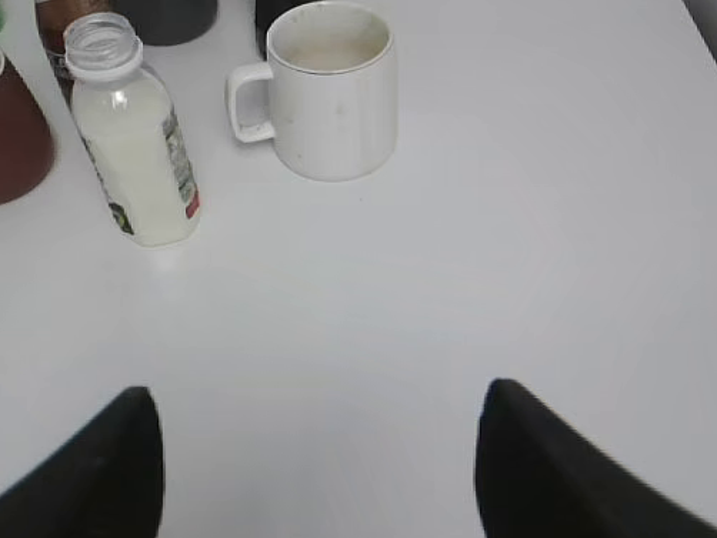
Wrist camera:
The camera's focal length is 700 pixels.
What lateral and vertical jog brings the TCP onto the line toward the bottle at (123, 113)? In inches, please. Round it.
Shift it 4in to the left and 0in up.

Determine the axial distance between the fingertips and the bottle at (123, 113). In inches, please. Round it.
Still 11in.

